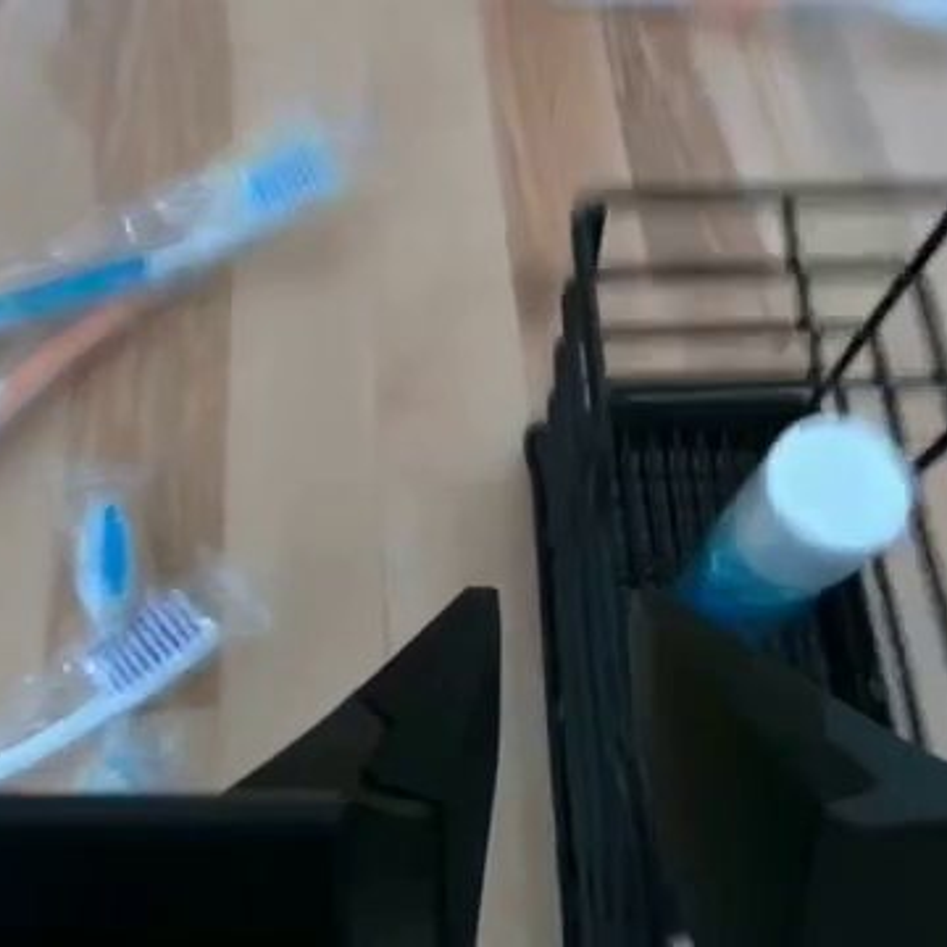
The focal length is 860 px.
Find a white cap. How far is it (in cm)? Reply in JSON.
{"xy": [819, 514], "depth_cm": 12.8}
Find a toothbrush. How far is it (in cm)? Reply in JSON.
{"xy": [288, 180], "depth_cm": 25.4}
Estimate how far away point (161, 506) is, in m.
0.238
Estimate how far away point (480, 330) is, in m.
0.261
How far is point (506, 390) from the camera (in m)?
0.253
